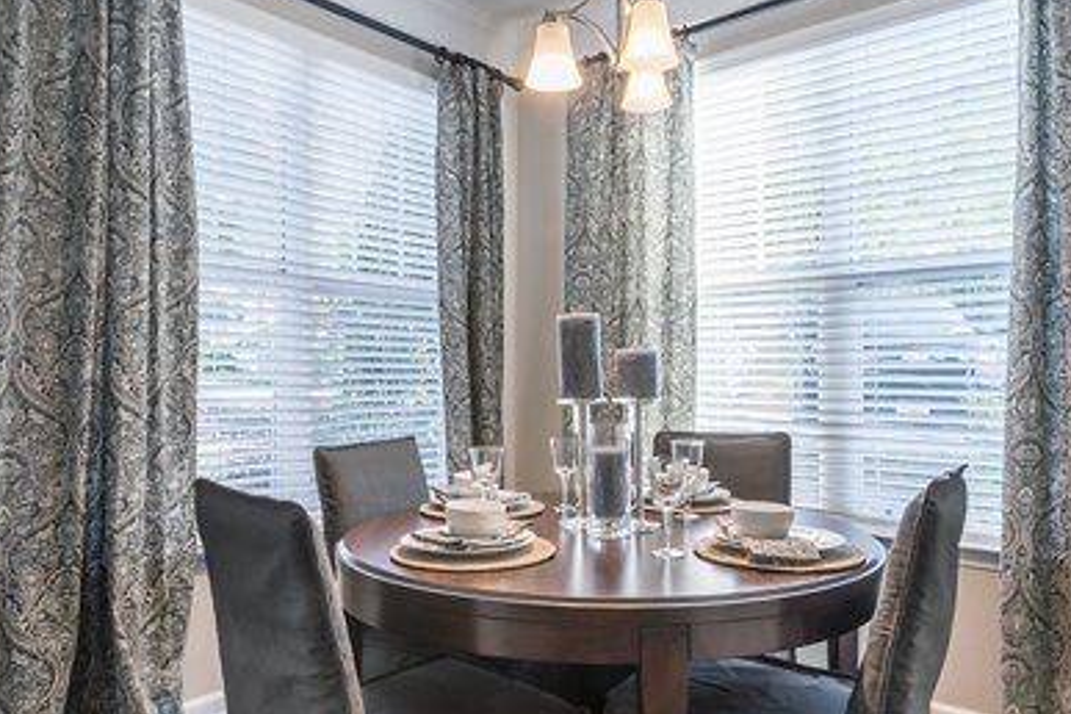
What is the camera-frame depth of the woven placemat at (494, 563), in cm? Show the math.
Edge pixels: (389, 558), (555, 553)
Real size across the view ≈ 32.6 cm
Size in pixels = √((555 - 389)² + (558 - 553)²) = 166 px
Focal length ≈ 850 px
Distance from the camera = focal length · real size / size in pixels = 850 · 32.6 / 166 = 166.9 cm
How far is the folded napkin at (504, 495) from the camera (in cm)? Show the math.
Edge pixels: (427, 494), (535, 501)
Real size across the view ≈ 29.9 cm
Size in pixels = √((535 - 427)² + (501 - 494)²) = 108 px
Distance from the camera = focal length · real size / size in pixels = 850 · 29.9 / 108 = 235.3 cm
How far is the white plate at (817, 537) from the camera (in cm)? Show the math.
Edge pixels: (790, 531), (845, 545)
Real size across the view ≈ 12.4 cm
Size in pixels = √((845 - 790)² + (545 - 531)²) = 57 px
Distance from the camera = focal length · real size / size in pixels = 850 · 12.4 / 57 = 184.9 cm
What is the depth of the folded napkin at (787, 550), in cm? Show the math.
Edge pixels: (746, 552), (819, 549)
Real size across the view ≈ 14.2 cm
Size in pixels = √((819 - 746)² + (552 - 549)²) = 73 px
Distance from the camera = focal length · real size / size in pixels = 850 · 14.2 / 73 = 165.3 cm
